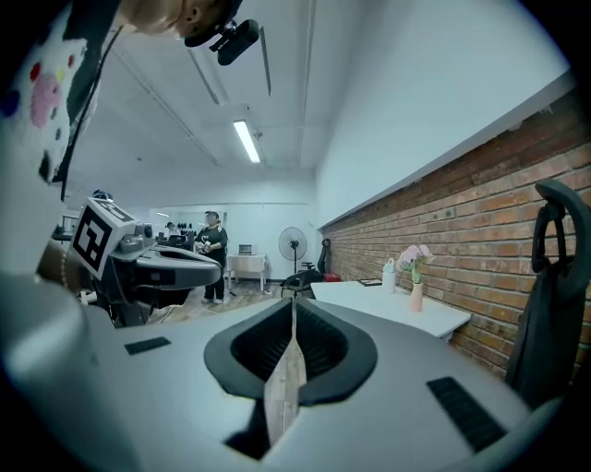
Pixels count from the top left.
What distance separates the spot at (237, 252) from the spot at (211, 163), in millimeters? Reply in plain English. Measured in 3D, the distance from the spot at (237, 252) to the spot at (211, 163) is 2842 millimeters.
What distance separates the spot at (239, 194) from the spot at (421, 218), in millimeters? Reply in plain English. Measured in 3D, the distance from the spot at (239, 194) to the spot at (421, 218) is 3851 millimeters.
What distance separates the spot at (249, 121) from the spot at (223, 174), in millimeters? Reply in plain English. Measured in 3D, the distance from the spot at (249, 121) to the spot at (223, 174) is 2007 millimeters.
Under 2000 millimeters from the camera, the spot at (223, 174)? no
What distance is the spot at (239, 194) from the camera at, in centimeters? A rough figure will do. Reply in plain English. Seen from the camera, the spot at (239, 194) lies at a depth of 363 centimeters.
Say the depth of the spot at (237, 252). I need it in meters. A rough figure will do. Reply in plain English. The spot at (237, 252) has a depth from the camera of 3.49 meters.
